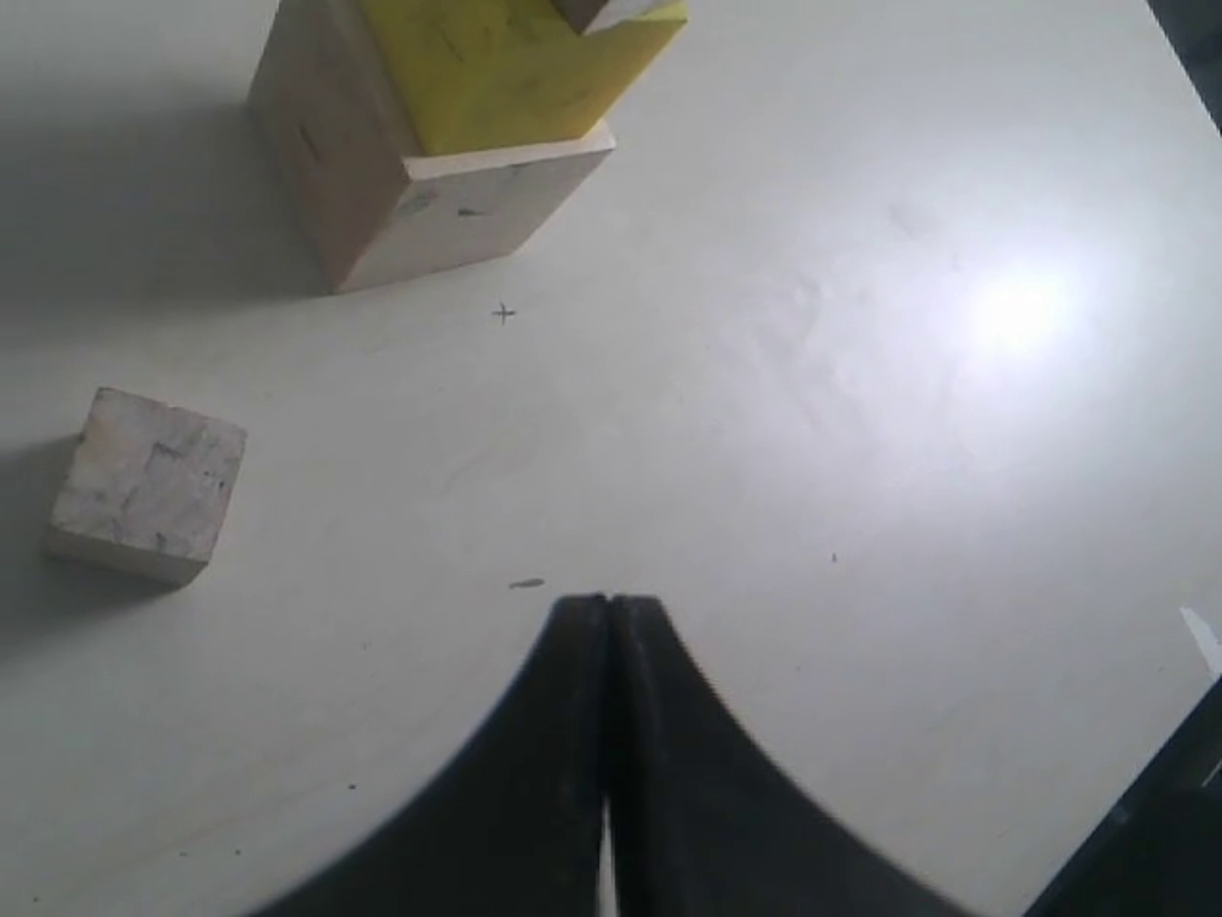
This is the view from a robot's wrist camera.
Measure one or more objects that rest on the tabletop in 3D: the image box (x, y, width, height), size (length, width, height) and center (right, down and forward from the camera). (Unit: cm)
- small wooden cube: [44, 388, 202, 197], [4.0, 3.8, 4.0], [-12.9, 1.1, 26.1] cm

